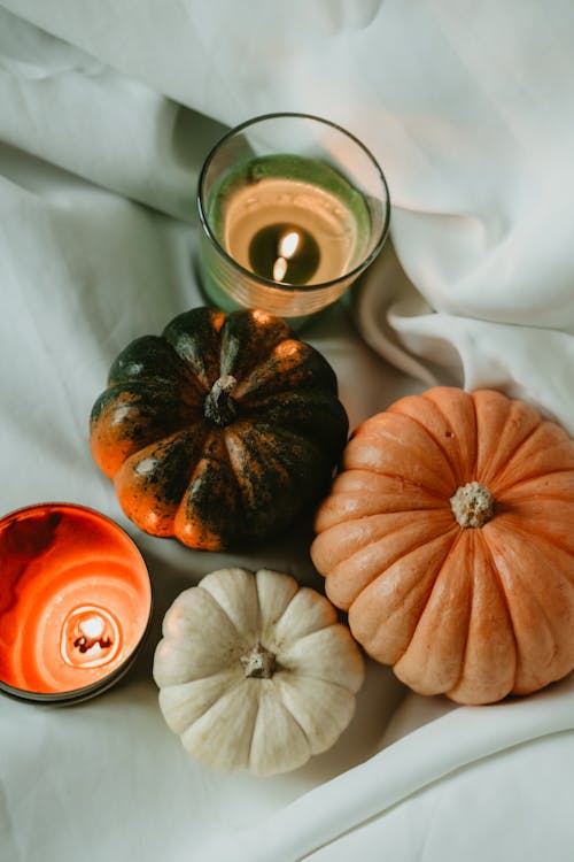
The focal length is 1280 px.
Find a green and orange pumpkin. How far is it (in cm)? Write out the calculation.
Position in the image: (218, 428)
Edge pixels: (97, 460), (335, 398)
Size in pixels = √((335 − 97)² + (460 − 398)²) = 246 px
True size ≈ 9.8 cm
Distance = focal length × true size ÷ size in pixels = 1280 × 9.8 ÷ 246 = 51.0 cm
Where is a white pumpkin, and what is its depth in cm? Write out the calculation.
Position in the image: (255, 672)
Edge pixels: (175, 601), (335, 739)
Size in pixels = √((335 − 175)² + (739 − 601)²) = 211 px
True size ≈ 8.1 cm
Distance = focal length × true size ÷ size in pixels = 1280 × 8.1 ÷ 211 = 49.1 cm
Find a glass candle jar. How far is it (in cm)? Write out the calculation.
Position in the image: (289, 215)
Edge pixels: (232, 309), (335, 125)
Size in pixels = √((335 − 232)² + (309 − 125)²) = 211 px
True size ≈ 9.2 cm
Distance = focal length × true size ÷ size in pixels = 1280 × 9.2 ÷ 211 = 55.8 cm
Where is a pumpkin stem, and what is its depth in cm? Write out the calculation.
Position in the image: (220, 401)
Edge pixels: (217, 424), (226, 375)
Size in pixels = √((226 − 217)² + (424 − 375)²) = 50 px
True size ≈ 1.9 cm
Distance = focal length × true size ÷ size in pixels = 1280 × 1.9 ÷ 50 = 48.6 cm
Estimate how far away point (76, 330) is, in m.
0.556
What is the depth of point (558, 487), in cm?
49.9
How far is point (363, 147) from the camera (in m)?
0.533
